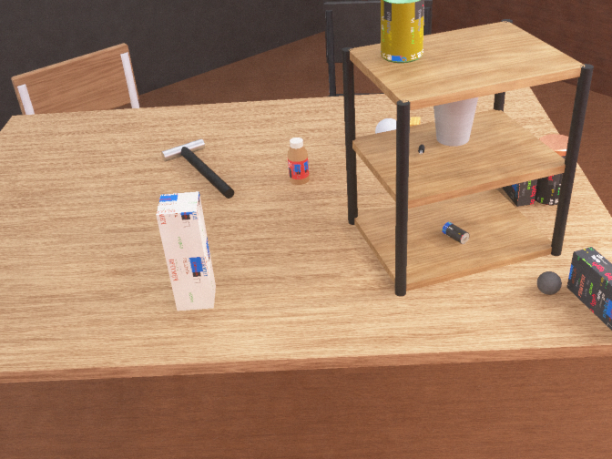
Which one is closer up, pixel column 245, row 224 or the box at column 187, row 250?
The box at column 187, row 250.
is pixel column 405, row 230 closer than 0.6 metres to the camera
Answer yes or no.
No.
Tell which is farther away: the battery at column 455, row 232 or the hammer at column 198, row 164.
The hammer.
how far away is pixel column 560, row 252 from the camera in this shot
Around 1.4 metres.
What's the depth to pixel column 519, row 231?
Around 1.4 metres.
Which is closer to the camera if you compare the ball at column 549, row 282 and pixel column 319, row 192?
The ball at column 549, row 282.
What depth does the camera see pixel column 423, row 153 at?
Around 1.4 metres.
Please verify whether the lens is less than 0.67 metres from pixel column 578, row 290. Answer yes or no.
No.
